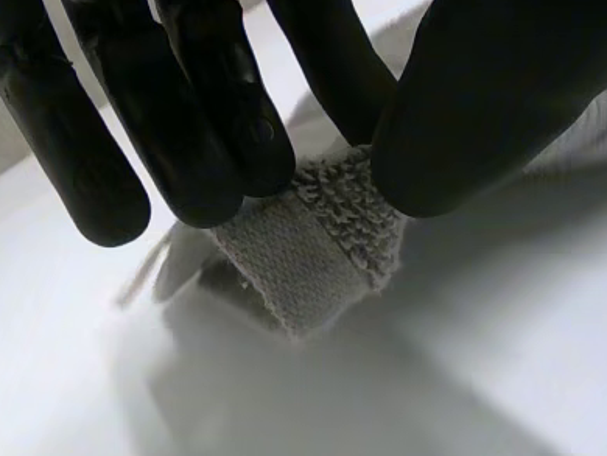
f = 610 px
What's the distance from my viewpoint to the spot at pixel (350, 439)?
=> about 16.8cm
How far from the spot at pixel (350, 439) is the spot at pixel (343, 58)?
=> about 10.3cm
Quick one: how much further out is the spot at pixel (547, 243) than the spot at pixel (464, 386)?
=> about 2.9cm
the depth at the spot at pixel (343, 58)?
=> about 16.0cm
